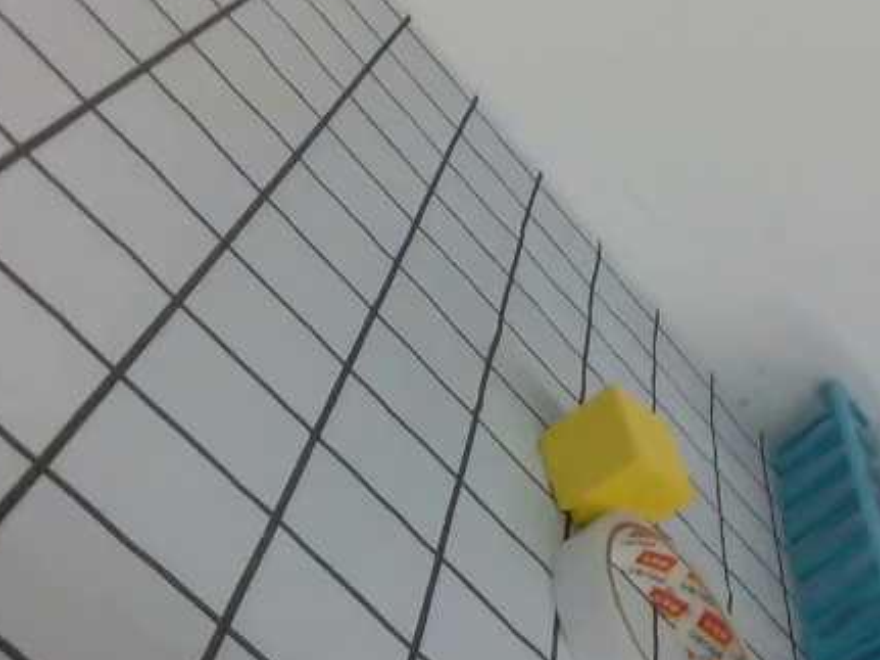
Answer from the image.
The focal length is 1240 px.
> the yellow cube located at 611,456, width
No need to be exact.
47 mm
